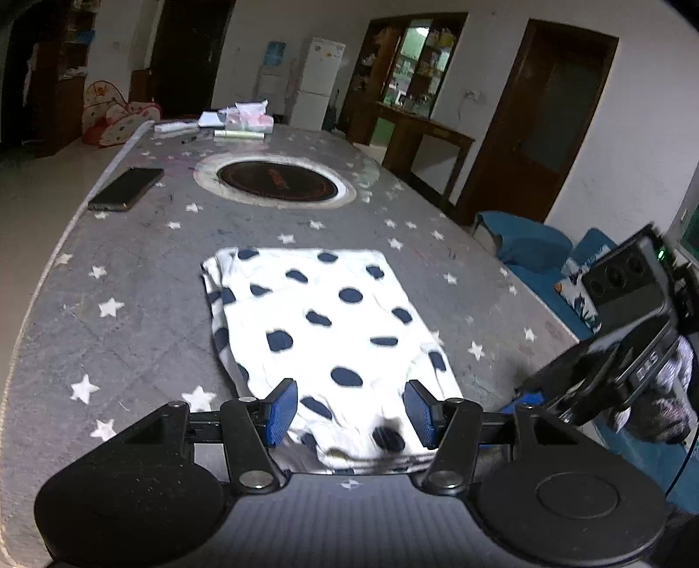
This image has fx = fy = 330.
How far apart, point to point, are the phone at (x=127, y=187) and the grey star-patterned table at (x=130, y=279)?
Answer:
roughly 242 millimeters
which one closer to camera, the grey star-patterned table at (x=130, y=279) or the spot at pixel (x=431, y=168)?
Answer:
the grey star-patterned table at (x=130, y=279)
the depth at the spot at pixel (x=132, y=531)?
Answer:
roughly 35 millimeters
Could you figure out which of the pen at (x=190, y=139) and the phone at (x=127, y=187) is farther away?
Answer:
the pen
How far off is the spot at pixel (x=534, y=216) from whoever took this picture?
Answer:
roughly 2098 millimeters
